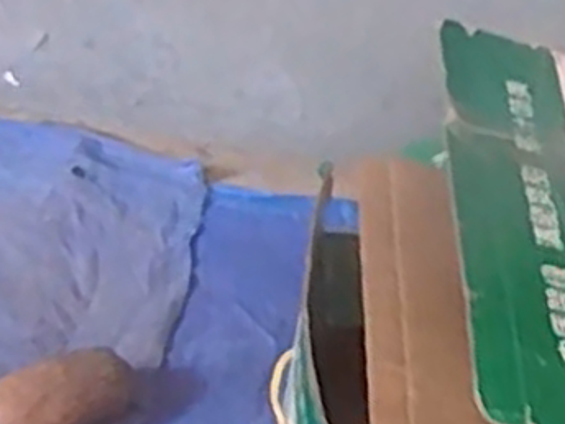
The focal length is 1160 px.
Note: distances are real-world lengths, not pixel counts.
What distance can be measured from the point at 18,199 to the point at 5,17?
0.24 metres

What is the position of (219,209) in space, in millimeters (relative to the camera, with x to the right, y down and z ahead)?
(-76, -3, 1394)

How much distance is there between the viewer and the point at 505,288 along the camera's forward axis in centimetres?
64.4

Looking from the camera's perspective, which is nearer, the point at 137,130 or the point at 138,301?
the point at 138,301

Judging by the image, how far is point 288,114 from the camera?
1.46 metres

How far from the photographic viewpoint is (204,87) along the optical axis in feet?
4.76

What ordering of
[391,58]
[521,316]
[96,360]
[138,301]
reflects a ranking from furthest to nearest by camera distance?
[391,58] > [138,301] > [96,360] > [521,316]

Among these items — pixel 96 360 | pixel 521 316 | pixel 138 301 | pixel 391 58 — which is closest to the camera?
pixel 521 316

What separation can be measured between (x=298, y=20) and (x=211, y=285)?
0.34m

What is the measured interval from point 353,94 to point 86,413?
55.4 cm

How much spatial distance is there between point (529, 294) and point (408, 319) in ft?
0.44

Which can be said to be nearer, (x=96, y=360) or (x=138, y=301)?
(x=96, y=360)

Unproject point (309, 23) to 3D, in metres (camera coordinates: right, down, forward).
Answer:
(0.032, -0.225, 1.395)

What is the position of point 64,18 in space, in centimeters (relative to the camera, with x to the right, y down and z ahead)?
(-26.9, -23.9, 141.2)

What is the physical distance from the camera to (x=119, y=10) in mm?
1400

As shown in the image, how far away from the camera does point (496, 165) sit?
0.72 meters

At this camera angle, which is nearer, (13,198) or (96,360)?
(96,360)

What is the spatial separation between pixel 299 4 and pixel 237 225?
0.27 m

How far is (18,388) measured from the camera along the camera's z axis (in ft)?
3.52

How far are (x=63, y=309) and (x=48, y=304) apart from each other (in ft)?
0.06

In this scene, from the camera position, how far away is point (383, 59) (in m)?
1.41

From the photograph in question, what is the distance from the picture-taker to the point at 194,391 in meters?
1.19

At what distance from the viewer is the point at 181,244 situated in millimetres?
1342
